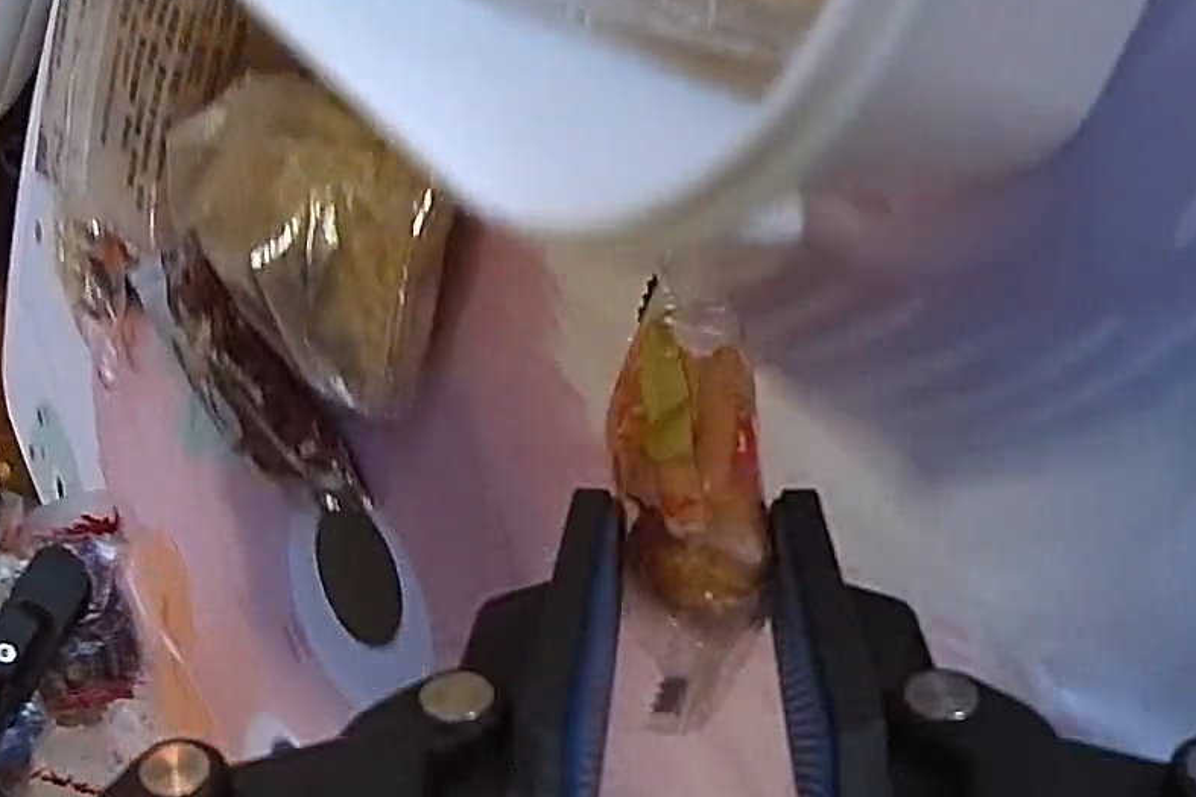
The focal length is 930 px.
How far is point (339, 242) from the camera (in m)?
0.183
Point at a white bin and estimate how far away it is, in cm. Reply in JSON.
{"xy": [901, 78], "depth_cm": 5.4}
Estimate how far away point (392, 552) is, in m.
0.218
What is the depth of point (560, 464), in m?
0.183
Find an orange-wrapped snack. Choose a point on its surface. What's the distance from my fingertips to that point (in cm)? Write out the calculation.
Where the fingertips would meet: pixel (700, 532), depth ≈ 12.9 cm
Orange-wrapped snack: pixel (689, 473), depth ≈ 11.5 cm
Forward = object depth - fingertip depth = 11.5 - 12.9 = -1.4 cm
Right of the fingertips ≈ -0.1 cm
Down from the fingertips ≈ -1.2 cm
Straight-line distance = sqrt(forward^2 + right^2 + down^2) = sqrt((-1.4)^2 + (-0.1)^2 + (-1.2)^2) = 1.8 cm
